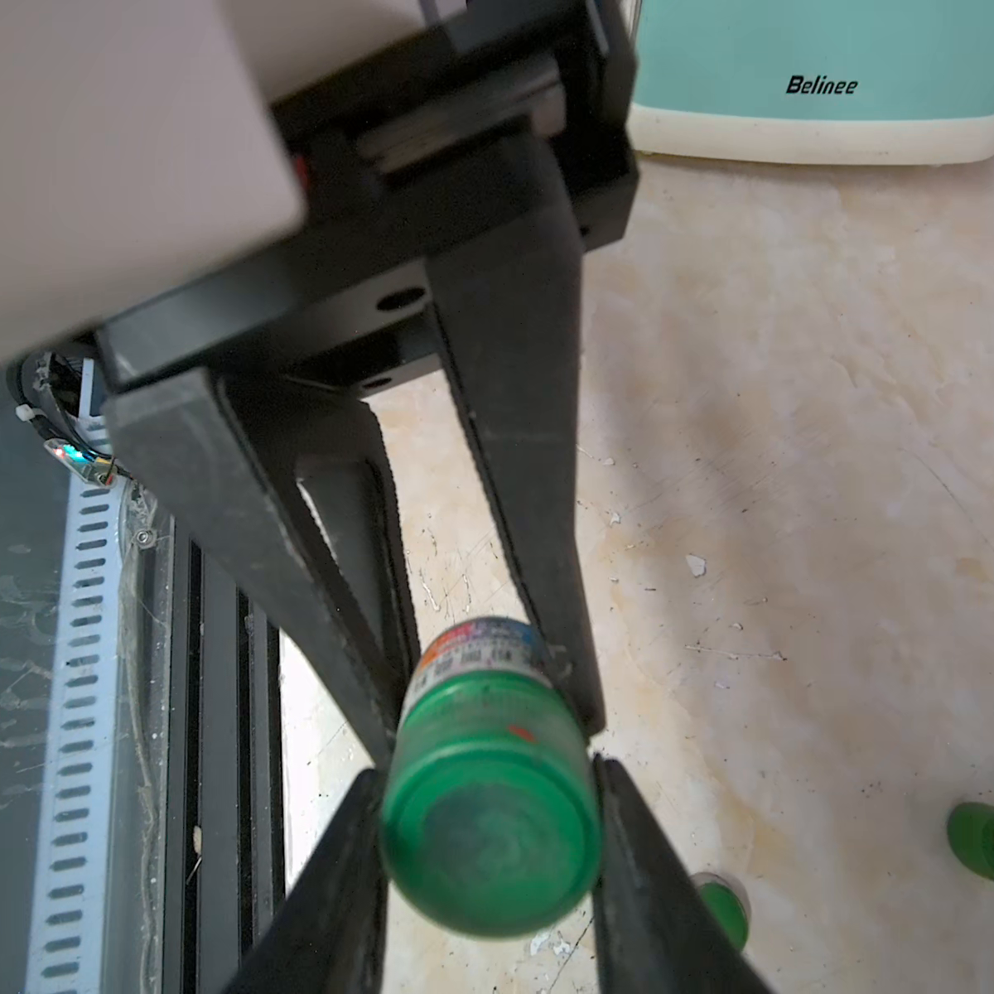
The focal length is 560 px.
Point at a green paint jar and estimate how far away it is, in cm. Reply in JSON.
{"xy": [489, 813], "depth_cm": 7.8}
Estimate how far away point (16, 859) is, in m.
0.30
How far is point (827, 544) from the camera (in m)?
0.35
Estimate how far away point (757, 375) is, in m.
0.39
